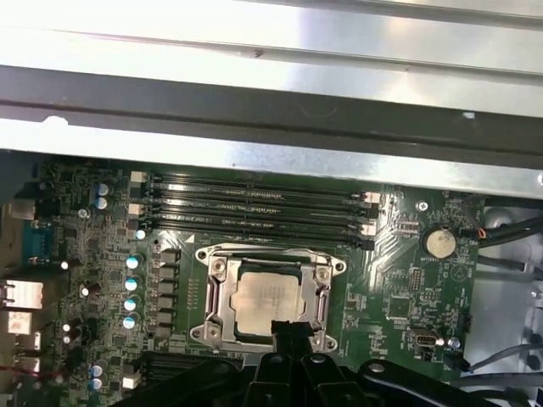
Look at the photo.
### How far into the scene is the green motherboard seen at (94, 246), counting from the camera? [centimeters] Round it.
About 23 cm.

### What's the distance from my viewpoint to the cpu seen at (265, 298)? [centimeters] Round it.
About 23 cm.

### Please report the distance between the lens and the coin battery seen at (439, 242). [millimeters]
About 229 mm.

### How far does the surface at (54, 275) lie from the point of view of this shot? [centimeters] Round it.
About 22 cm.

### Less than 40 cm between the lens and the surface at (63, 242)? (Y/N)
Y.

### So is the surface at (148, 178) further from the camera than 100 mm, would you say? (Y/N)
Y.

